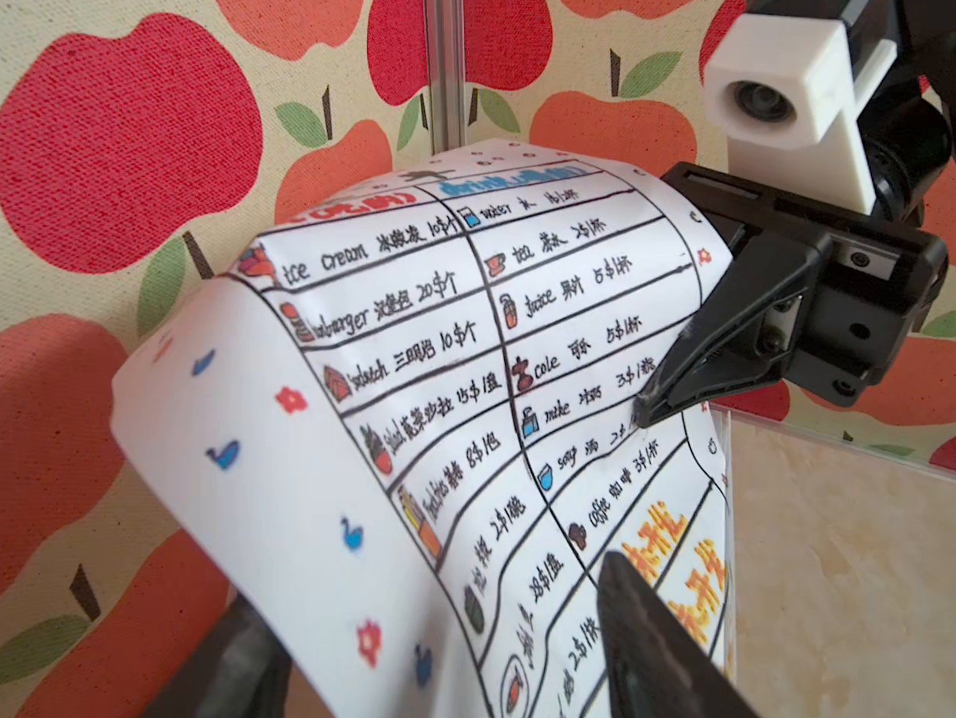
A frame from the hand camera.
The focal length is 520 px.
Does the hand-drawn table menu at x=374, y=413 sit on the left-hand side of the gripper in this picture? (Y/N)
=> Y
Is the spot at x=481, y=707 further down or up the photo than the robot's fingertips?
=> down
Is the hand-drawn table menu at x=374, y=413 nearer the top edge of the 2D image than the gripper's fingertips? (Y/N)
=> Y
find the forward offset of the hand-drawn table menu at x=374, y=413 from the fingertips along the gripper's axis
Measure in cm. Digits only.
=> 2.9
